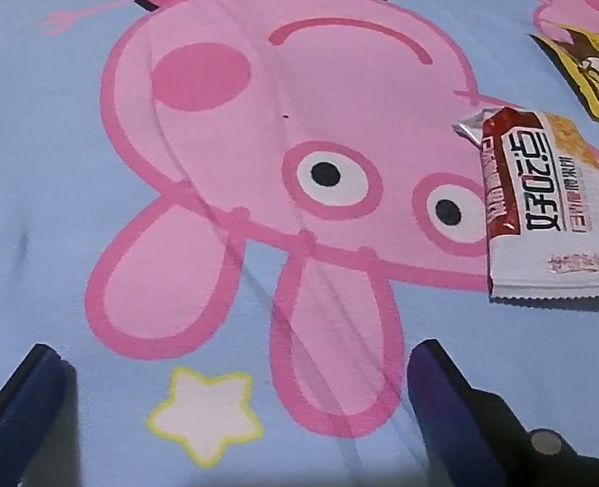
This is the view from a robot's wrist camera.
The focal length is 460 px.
Tell me the distance from the camera to the surface at 232,398. Measure in cm.
Answer: 11.3
Can you tell me whether the surface at 399,191 or the surface at 122,355 is closer to the camera?
Answer: surface at 122,355
Report the depth value at the surface at 18,383. Measure in cm.
Answer: 8.5
If you measured straight from the surface at 122,355 to the surface at 232,398 with a ruler, what would you get in cm?
Answer: 3.2
What's the distance to the surface at 433,384 from the camera position in cm?
Answer: 10.1
Tell me how far into the scene the surface at 230,231 sits, measured from the camera. Measure in cm.
Answer: 14.0
What's the distance to the surface at 172,201 from the camera position in cm?
Answer: 14.4
Estimate how far the surface at 172,201 lies from the surface at 433,384 in the physical scene. Measure in cm.
Answer: 9.8
